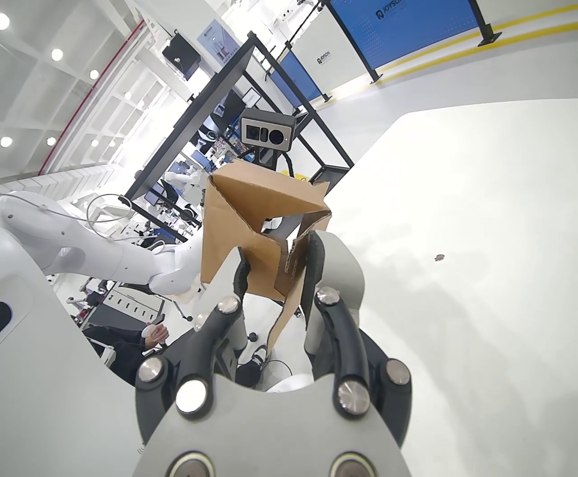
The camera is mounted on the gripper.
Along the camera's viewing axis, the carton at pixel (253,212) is fourteen centimetres out.
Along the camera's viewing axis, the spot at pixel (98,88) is three hundred eighty-seven centimetres out.
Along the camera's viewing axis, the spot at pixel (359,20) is one hundred ninety-seven centimetres out.
